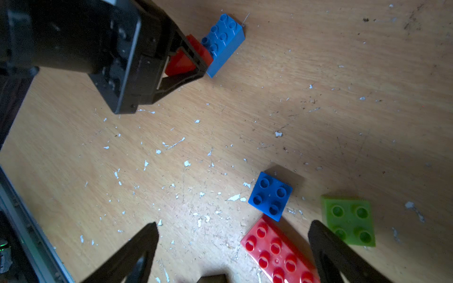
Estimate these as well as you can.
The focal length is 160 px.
Operator: Suppose the robot spins its wrist half a turn around the camera's viewing axis. Would the lime green square brick at x=348, y=220 then appear left or right of the dark blue square brick at x=269, y=195?
Robot: Left
Operator: If the red oblong brick at x=279, y=252 were pushed directly away from the lime green square brick at x=348, y=220, would it move to the right or left in the image?
Robot: Left
